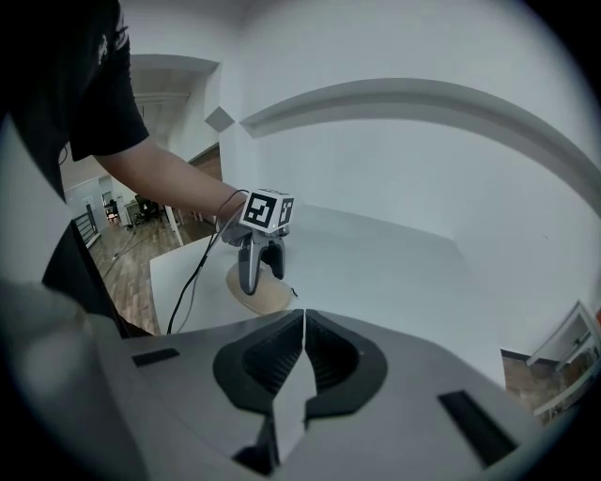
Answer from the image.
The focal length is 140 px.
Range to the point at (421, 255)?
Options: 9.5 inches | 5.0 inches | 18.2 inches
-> 18.2 inches
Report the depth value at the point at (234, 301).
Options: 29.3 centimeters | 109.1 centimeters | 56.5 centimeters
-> 29.3 centimeters
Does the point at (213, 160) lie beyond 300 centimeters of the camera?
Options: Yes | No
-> No
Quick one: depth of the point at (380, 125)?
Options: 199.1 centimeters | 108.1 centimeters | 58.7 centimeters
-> 58.7 centimeters
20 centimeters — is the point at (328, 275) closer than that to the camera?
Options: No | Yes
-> No
